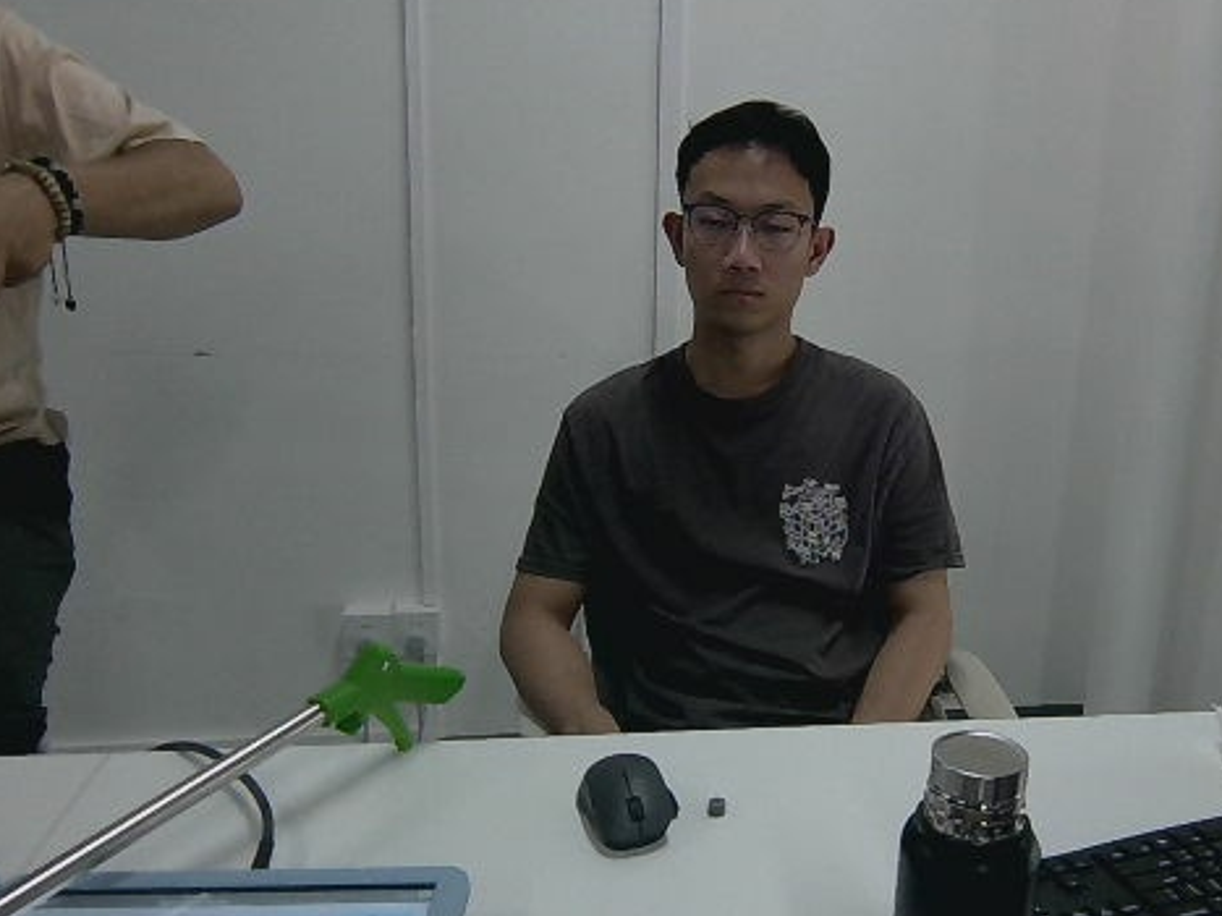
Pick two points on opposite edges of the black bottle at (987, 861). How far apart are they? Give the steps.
True size ≈ 6.6 cm
Edge pixels: (902, 851), (1037, 868)
Size in pixels = √((1037 - 902)² + (868 - 851)²) = 136 px
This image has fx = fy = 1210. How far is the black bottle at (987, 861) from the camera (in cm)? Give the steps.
Distance = focal length · true size / size in pixels = 1210 · 6.6 / 136 = 58.7 cm
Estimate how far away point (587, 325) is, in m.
2.180
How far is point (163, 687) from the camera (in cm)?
220.9
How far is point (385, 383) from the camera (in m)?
2.134
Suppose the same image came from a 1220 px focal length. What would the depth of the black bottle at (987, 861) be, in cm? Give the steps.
Distance = focal length · true size / size in pixels = 1220 · 6.6 / 136 = 59.2 cm
